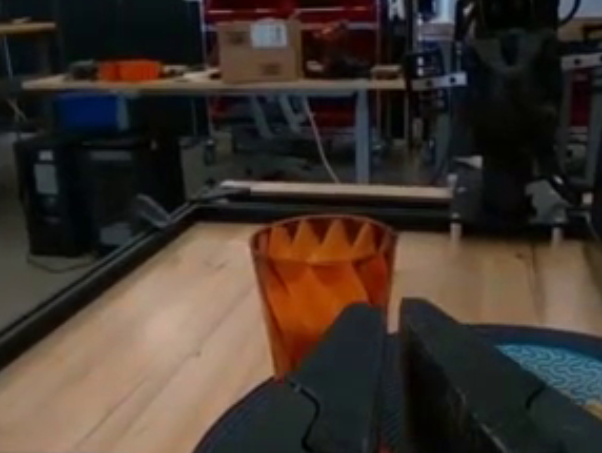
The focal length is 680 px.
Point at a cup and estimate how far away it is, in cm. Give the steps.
Location: (318, 279)
Edge pixels: (262, 300), (393, 275)
Span in the image = sqrt((393 - 262)^2 + (300 - 275)^2) = 133 px
True span: about 7.8 cm
Depth = focal length * true span / span in the image = 680 * 7.8 / 133 = 39.9 cm
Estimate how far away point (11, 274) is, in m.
2.998
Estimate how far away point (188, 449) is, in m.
0.404
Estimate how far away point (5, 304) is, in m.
2.709
